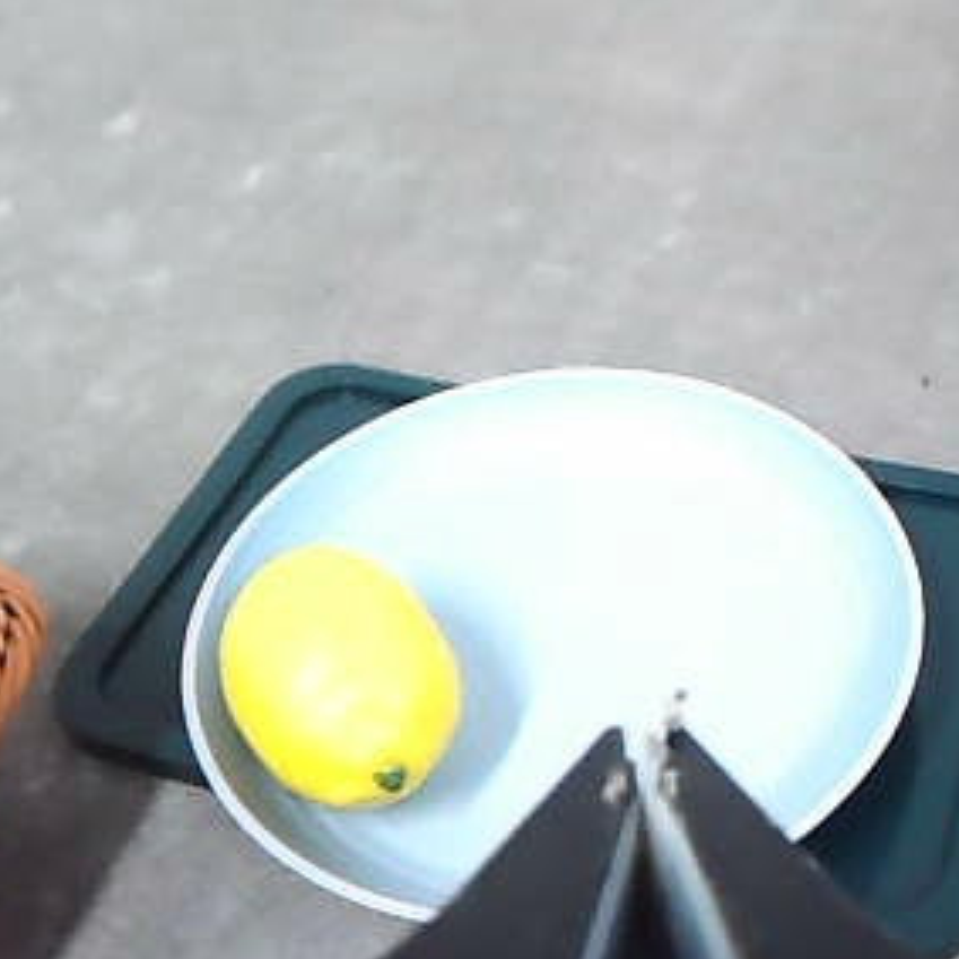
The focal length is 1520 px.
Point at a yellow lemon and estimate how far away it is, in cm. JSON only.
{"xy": [333, 662], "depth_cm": 37.0}
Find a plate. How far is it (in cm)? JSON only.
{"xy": [621, 543], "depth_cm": 45.7}
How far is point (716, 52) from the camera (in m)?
0.68
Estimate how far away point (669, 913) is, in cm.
10.9
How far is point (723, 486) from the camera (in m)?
0.46
